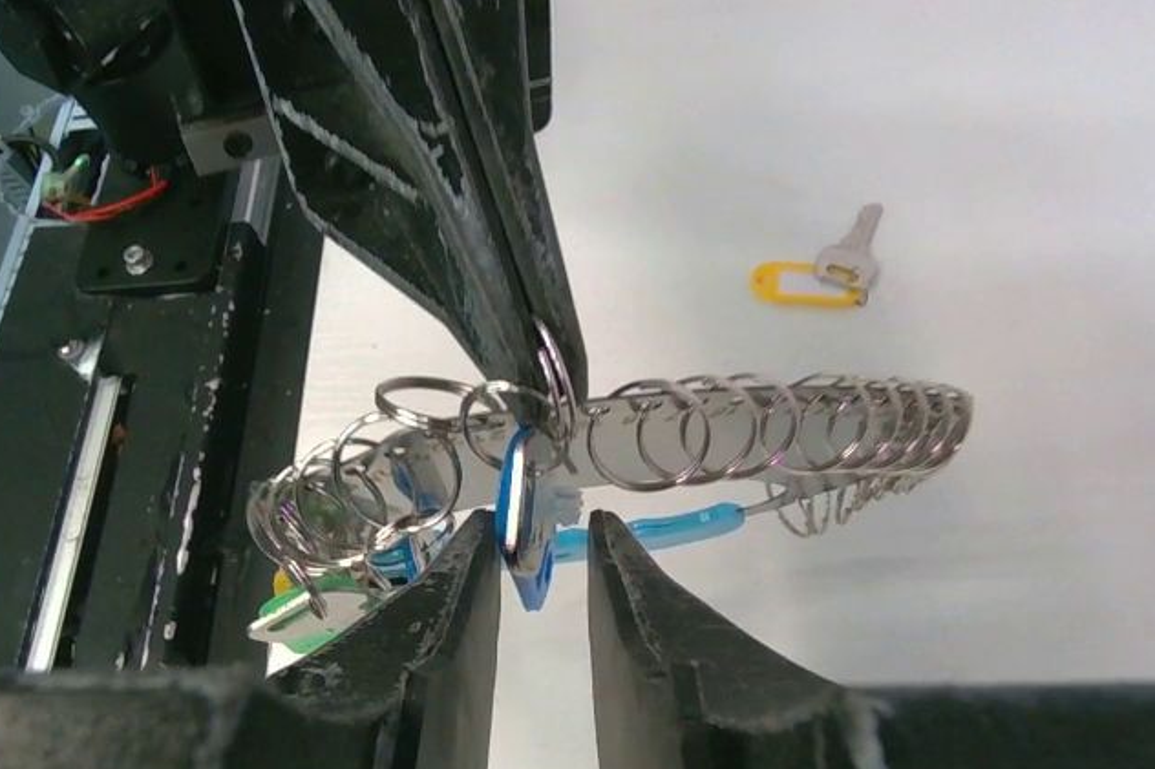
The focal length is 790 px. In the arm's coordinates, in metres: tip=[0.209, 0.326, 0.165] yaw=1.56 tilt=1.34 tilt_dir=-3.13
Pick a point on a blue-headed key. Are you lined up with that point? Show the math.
Blue-headed key: pixel (518, 519)
Going straight down, the gripper lands at: (541, 527)
Error right in the image ~ -0.002 m
Error up in the image ~ -0.005 m
Image right, in the arm's axes = (cos(yaw), sin(yaw)) = (cos(1.56), sin(1.56)) = (0.011, 1.000)
Image up, in the arm's axes = (-sin(yaw), cos(yaw)) = (-1.000, 0.011)
Move = error right * image right + error up * image up = -0.002 * (0.011, 1.000) + (-0.005) * (-1.000, 0.011) = (0.005, -0.002) m
Goal = tip + move = (0.209, 0.326) + (0.005, -0.002) = (0.214, 0.324) m
Distance to move = sqrt(0.005**2 + (-0.002)**2) = 0.005 m
Lined up (within 0.02 m)? 0.005 < 0.02, so yes
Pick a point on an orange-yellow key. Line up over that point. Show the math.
Orange-yellow key: pixel (810, 274)
Going straight down, the gripper lands at: (541, 527)
Error right in the image ~ 0.103 m
Error up in the image ~ 0.170 m
Image right, in the arm's axes = (cos(yaw), sin(yaw)) = (cos(1.56), sin(1.56)) = (0.011, 1.000)
Image up, in the arm's axes = (-sin(yaw), cos(yaw)) = (-1.000, 0.011)
Move = error right * image right + error up * image up = 0.103 * (0.011, 1.000) + 0.170 * (-1.000, 0.011) = (-0.169, 0.105) m
Goal = tip + move = (0.209, 0.326) + (-0.169, 0.105) = (0.040, 0.431) m
Distance to move = sqrt((-0.169)**2 + 0.105**2) = 0.199 m
Lined up to begin with (within 0.02 m)? 0.199 >= 0.02, so no
